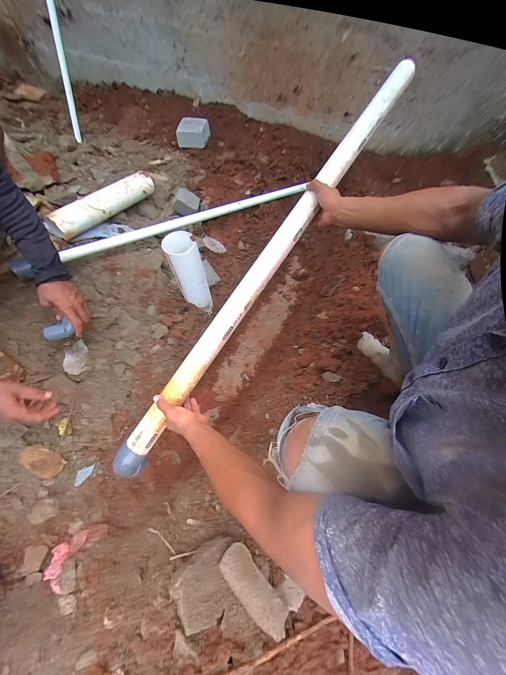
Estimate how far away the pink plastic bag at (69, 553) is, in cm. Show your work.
Edges: (104, 524), (54, 593)
True size ≈ 21.9 cm
Size in pixels = √((104 − 54)² + (593 − 524)²) = 85 px
Focal length ≈ 230 px
Distance from the camera = focal length × true size ÷ size in pixels = 230 × 21.9 ÷ 85 = 59.3 cm
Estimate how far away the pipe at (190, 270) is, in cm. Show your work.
Edges: (173, 231), (209, 311)
True size ≈ 26.7 cm
Size in pixels = √((209 − 173)² + (311 − 231)²) = 88 px
Distance from the camera = focal length × true size ÷ size in pixels = 230 × 26.7 ÷ 88 = 69.8 cm
